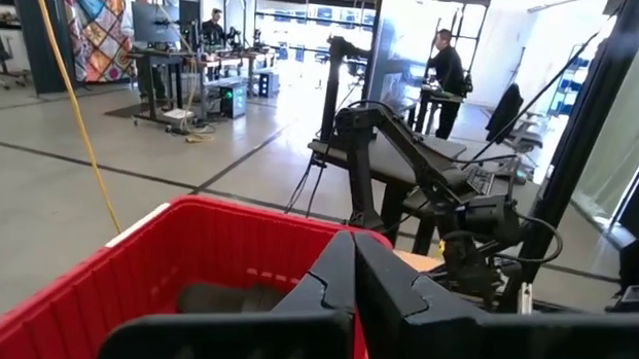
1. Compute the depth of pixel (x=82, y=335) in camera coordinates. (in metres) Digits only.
0.464
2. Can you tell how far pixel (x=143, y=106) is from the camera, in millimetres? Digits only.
4646
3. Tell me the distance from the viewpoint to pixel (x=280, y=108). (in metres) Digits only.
5.437
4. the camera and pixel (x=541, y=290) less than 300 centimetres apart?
Yes
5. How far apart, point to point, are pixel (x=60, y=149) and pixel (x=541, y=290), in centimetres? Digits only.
432.5
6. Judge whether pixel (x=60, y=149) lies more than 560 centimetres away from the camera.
No
